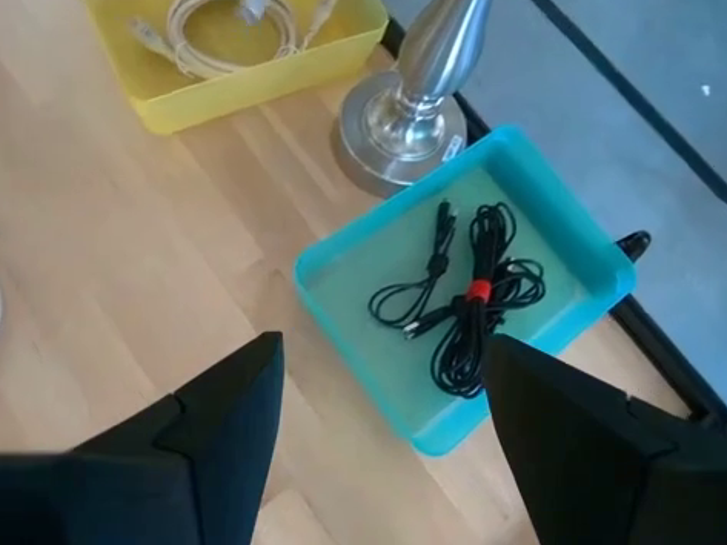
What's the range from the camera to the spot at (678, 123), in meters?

Around 1.748 meters

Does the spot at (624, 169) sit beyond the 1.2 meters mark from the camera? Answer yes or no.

Yes

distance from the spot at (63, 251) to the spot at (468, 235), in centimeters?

Around 36.5 centimeters

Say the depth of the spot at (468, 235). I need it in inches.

Around 19.1 inches

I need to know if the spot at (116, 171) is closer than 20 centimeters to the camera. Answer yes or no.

No

